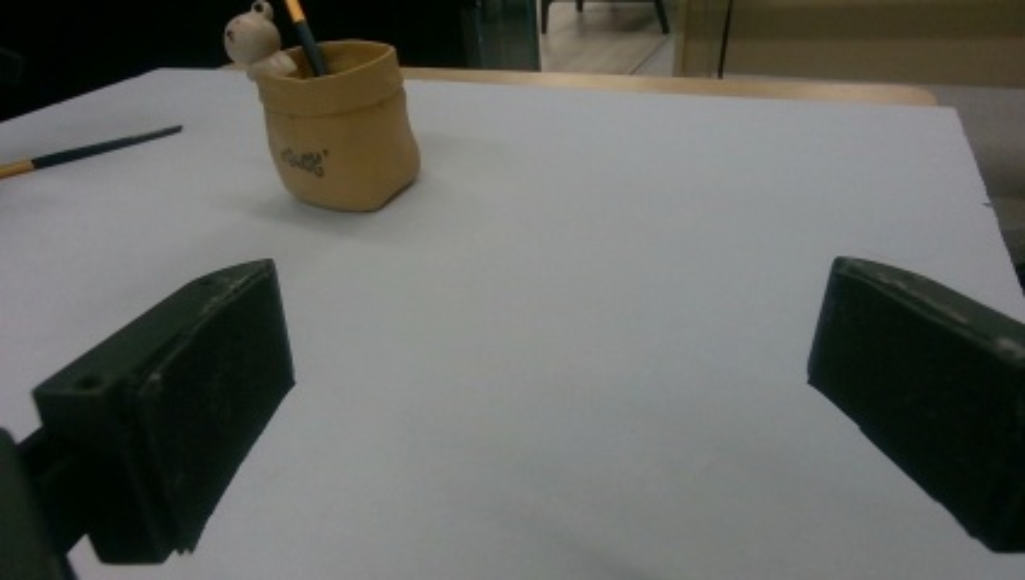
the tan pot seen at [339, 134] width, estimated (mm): 79
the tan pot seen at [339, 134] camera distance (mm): 272
